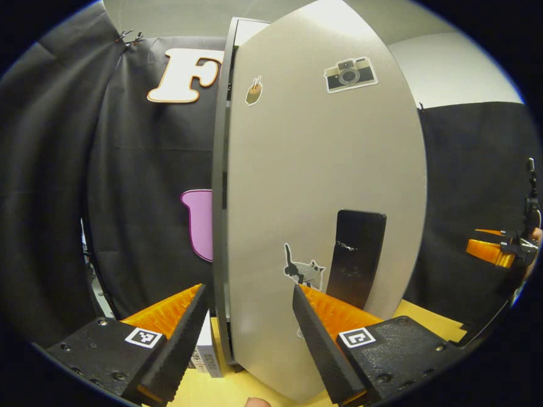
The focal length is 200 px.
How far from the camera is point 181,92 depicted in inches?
20.10

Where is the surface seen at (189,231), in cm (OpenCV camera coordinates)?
(-27.5, 10.7, 62.3)

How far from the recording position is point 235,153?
10.20 inches

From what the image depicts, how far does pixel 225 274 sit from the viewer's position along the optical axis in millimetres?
289

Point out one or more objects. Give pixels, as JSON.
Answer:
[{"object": "wooden tabletop", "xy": [228, 400]}, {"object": "black handle", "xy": [356, 257]}]

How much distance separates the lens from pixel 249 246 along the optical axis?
24.7 cm

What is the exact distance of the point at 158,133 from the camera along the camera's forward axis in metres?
0.530

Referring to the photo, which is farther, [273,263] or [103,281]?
[103,281]

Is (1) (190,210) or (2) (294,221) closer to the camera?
(2) (294,221)

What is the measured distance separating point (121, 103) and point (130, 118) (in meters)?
0.082

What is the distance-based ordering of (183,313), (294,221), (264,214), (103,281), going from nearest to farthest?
1. (183,313)
2. (294,221)
3. (264,214)
4. (103,281)

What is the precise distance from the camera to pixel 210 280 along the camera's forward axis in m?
0.665

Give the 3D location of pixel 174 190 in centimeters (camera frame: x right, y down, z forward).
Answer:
(-31.4, -4.9, 58.6)

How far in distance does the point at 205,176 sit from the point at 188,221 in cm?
18.0

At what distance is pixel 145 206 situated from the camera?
1.807 feet

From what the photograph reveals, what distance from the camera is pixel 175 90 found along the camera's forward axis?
1.643 feet

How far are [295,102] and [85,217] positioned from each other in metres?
0.668

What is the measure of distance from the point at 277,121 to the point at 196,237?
557 mm
